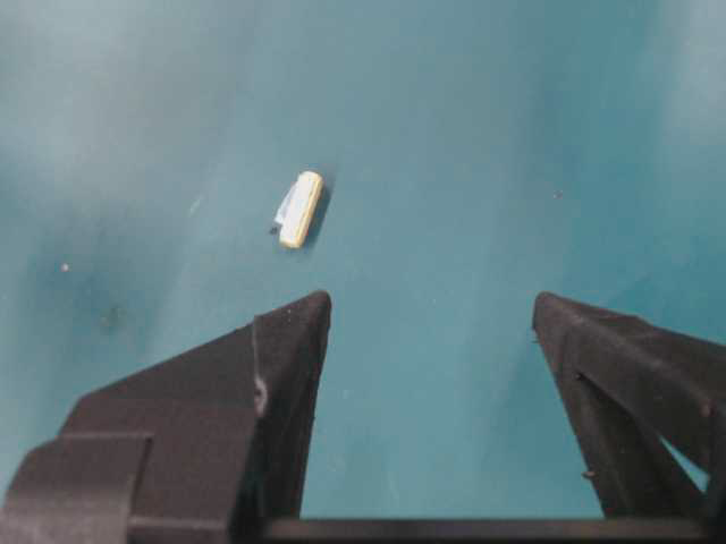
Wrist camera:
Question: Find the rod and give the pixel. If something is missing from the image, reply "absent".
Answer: (301, 209)

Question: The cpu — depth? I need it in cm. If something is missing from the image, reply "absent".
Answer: absent

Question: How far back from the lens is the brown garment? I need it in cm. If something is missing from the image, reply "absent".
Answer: absent

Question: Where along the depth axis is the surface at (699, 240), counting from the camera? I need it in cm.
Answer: 24

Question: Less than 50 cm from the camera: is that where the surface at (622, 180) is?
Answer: Yep.

